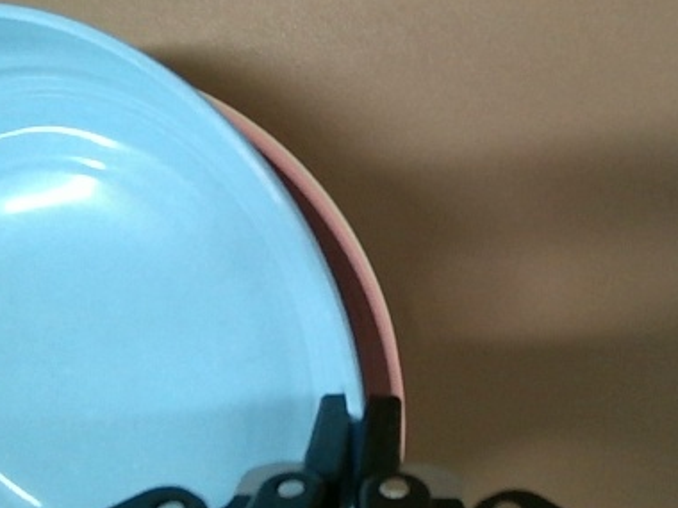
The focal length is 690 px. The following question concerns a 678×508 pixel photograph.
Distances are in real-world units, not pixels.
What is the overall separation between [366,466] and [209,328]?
0.08 m

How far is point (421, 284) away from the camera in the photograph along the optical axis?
8.71 inches

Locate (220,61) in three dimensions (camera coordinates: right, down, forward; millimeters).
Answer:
(-37, -61, 218)

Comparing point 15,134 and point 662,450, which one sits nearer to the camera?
point 15,134

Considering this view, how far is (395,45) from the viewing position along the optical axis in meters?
0.21

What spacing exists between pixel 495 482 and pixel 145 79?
166 millimetres

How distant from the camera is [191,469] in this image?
0.691ft

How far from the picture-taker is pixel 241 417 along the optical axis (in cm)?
20.5

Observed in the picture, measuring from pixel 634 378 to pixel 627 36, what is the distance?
10.7cm

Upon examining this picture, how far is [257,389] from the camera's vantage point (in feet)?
0.66

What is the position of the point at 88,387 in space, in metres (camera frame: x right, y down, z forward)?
(-0.073, 0.039, 0.215)

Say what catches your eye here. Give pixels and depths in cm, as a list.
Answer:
- pink plate [364,294]: 19.8 cm

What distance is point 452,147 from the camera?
210 millimetres

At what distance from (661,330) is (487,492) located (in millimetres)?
78

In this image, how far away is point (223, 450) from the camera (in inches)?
8.16

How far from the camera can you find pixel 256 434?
0.667 ft
